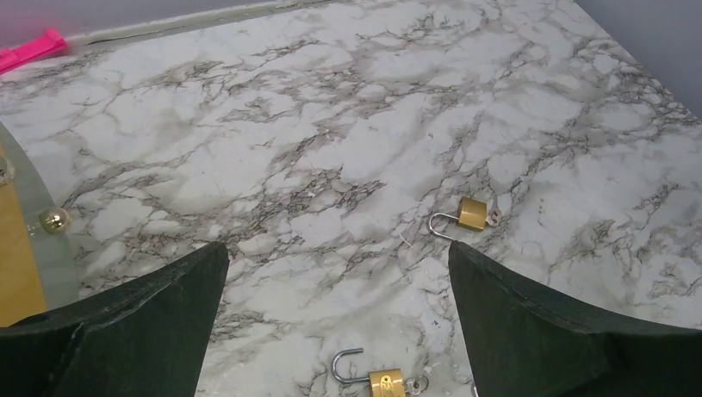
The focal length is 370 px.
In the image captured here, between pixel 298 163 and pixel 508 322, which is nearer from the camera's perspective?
pixel 508 322

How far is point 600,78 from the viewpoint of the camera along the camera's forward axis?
2.014ft

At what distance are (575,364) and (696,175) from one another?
67.5 centimetres

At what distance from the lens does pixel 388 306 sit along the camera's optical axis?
38.7 cm

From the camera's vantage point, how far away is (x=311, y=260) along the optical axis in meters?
0.398

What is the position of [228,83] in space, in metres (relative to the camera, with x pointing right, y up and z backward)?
(-0.161, 0.152, -0.493)

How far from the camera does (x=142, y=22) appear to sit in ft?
1.710

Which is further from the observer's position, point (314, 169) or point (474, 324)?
point (314, 169)

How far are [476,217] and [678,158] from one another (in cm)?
37.6

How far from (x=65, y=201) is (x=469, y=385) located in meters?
0.453

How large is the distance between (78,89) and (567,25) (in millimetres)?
778

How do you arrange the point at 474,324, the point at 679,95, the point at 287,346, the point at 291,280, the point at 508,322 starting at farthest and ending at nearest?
the point at 679,95 → the point at 291,280 → the point at 287,346 → the point at 474,324 → the point at 508,322

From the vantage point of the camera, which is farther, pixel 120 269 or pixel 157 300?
pixel 120 269

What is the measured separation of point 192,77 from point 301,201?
23.1cm

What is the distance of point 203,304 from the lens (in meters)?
0.125

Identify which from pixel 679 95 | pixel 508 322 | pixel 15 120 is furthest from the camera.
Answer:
pixel 679 95

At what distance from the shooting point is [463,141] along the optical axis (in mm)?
505

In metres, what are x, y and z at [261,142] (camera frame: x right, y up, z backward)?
(-0.109, 0.068, -0.457)

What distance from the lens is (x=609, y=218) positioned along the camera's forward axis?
0.482 metres

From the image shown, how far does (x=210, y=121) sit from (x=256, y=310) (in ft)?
0.784

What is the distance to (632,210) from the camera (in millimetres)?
494

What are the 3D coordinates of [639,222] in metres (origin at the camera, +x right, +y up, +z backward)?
(0.383, -0.032, -0.486)

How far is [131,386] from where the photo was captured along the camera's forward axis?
8.4 cm
